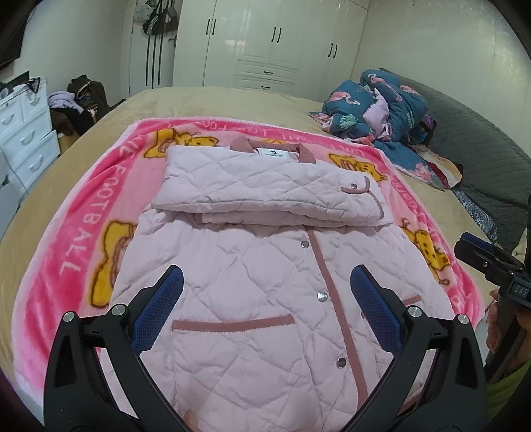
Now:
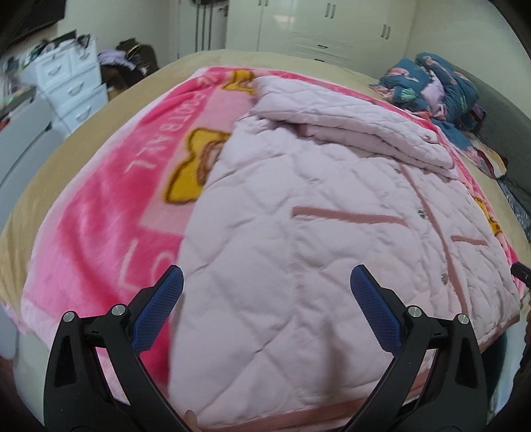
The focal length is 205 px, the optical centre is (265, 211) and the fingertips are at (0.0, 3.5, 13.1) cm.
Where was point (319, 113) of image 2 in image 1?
[211, 201]
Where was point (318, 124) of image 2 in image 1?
[212, 211]
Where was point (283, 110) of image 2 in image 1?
[176, 203]
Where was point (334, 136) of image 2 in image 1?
[230, 219]
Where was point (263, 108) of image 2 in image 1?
[159, 202]
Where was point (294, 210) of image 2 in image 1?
[173, 324]
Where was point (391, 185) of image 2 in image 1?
[289, 270]
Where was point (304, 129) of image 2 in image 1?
[200, 217]
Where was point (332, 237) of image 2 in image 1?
[200, 349]
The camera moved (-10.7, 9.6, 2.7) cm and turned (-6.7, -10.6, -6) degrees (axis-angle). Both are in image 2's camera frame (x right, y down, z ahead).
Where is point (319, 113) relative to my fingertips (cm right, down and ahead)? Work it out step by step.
In image 1: (211, 201)
Lens distortion: too large to triangulate
Depth by eye ≈ 29.1 cm
Right of the camera ≈ 8.5 cm
Down from the camera ≈ -15.6 cm
Offset = (right, down, depth) - fingertips = (8.5, -15.6, 29.1) - (0.0, 3.5, 13.1) = (8.5, -19.1, 16.0) cm
If I closed now, would that point be between the fingertips? no
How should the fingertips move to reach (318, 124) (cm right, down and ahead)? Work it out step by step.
In image 1: (212, 211)
Lens distortion: too large to triangulate
Depth by eye ≈ 29.7 cm
Right of the camera ≈ 8.4 cm
Down from the camera ≈ -13.9 cm
Offset = (right, down, depth) - fingertips = (8.4, -13.9, 29.7) - (0.0, 3.5, 13.1) = (8.4, -17.4, 16.6) cm
If I closed now, would that point be between the fingertips? no
